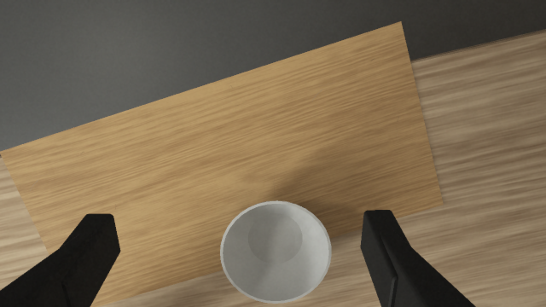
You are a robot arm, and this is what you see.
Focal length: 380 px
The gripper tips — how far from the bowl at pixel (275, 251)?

I'd put it at 346 mm.

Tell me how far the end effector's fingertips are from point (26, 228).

About 438 mm.

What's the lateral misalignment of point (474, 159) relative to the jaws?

Maybe 247 mm to the right.

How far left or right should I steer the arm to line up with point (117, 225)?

170 mm to the left or so.

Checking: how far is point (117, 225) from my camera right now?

455 mm from the camera.

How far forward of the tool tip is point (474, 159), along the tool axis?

294 mm from the fingertips.

